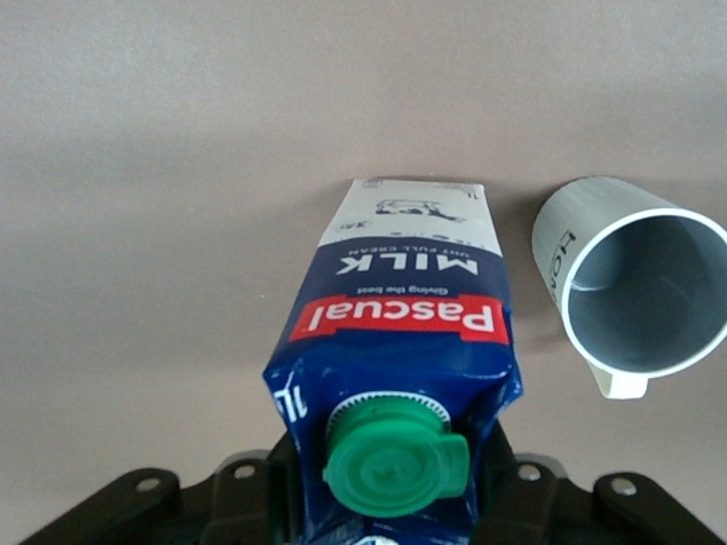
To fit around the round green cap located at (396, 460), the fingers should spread 3.4 centimeters.
